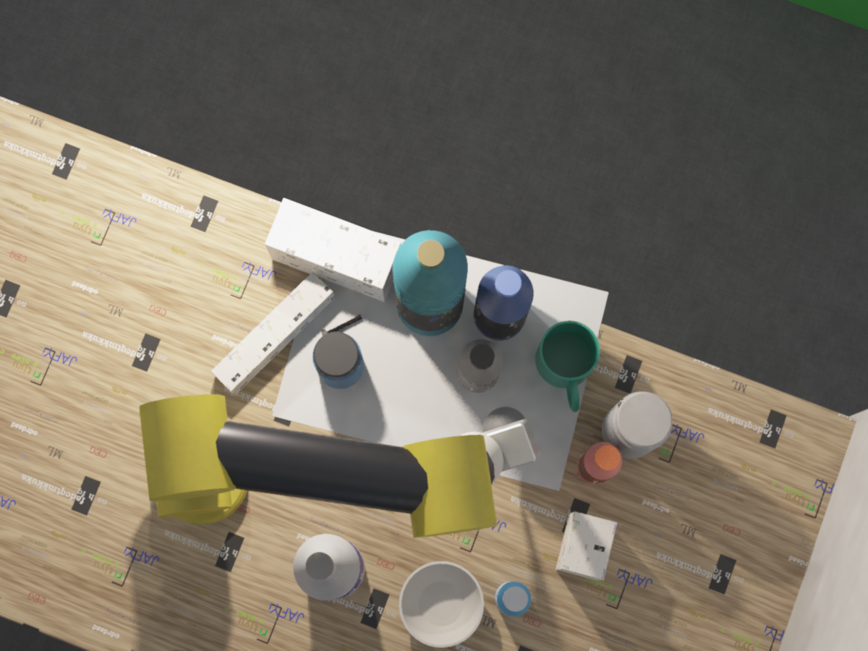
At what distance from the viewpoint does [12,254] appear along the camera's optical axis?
80.18 inches

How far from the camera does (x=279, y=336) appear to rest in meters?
1.976

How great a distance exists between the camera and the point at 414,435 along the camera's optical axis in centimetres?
200.0

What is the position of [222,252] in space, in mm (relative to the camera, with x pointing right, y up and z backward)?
(-279, 97, -2039)

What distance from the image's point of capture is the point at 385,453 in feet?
5.301

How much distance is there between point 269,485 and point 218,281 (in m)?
0.504

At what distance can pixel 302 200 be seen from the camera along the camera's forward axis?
2963mm

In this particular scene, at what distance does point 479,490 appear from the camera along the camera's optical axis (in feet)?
5.301

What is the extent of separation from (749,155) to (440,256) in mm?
1420

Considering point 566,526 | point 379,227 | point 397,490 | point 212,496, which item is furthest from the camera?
point 379,227

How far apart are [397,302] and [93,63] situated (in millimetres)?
1327

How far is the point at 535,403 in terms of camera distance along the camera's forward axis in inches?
79.03

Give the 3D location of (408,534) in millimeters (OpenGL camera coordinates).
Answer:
(-33, -268, -1979)

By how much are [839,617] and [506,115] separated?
1.488m

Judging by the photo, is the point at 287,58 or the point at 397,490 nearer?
the point at 397,490

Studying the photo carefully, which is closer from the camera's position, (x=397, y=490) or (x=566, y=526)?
(x=397, y=490)

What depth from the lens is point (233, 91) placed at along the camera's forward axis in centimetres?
299.8
